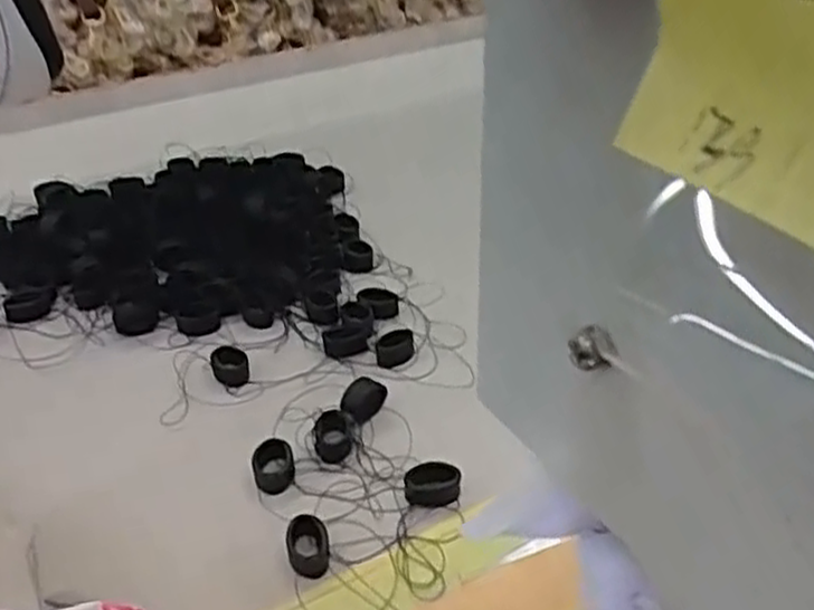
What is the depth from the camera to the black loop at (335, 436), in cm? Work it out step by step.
Edge pixels: (333, 409), (333, 464)
Physical size across the view ≈ 2.2 cm
Apparent size = 464 − 409 = 55 px
Focal length ≈ 840 px
Depth = focal length × physical size / apparent size = 840 × 2.2 / 55 = 33.6 cm
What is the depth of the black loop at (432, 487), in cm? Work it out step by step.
Edge pixels: (403, 484), (460, 484)
Physical size across the view ≈ 2.1 cm
Apparent size = 460 − 403 = 57 px
Depth = focal length × physical size / apparent size = 840 × 2.1 / 57 = 30.9 cm
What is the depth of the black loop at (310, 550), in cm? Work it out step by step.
Edge pixels: (306, 513), (312, 579)
Physical size across the view ≈ 2.3 cm
Apparent size = √((312 − 306)² + (579 − 513)²) = 66 px
Depth = focal length × physical size / apparent size = 840 × 2.3 / 66 = 29.3 cm
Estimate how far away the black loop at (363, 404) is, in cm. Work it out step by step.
Edge pixels: (380, 382), (349, 416)
Physical size across the view ≈ 1.9 cm
Apparent size = √((380 − 349)² + (416 − 382)²) = 46 px
Depth = focal length × physical size / apparent size = 840 × 1.9 / 46 = 34.7 cm
